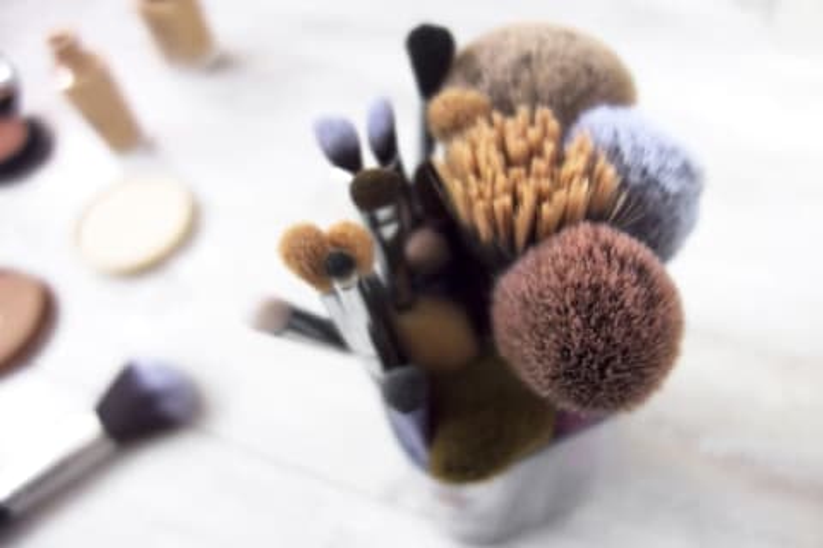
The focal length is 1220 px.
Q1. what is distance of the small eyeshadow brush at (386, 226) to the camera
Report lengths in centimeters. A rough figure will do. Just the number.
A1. 35

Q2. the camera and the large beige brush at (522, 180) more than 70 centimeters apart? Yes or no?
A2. no

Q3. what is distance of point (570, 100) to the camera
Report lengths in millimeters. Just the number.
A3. 353

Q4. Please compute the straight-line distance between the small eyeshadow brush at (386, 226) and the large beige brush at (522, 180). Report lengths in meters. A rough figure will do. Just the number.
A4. 0.05

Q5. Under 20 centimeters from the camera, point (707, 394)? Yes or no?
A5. no

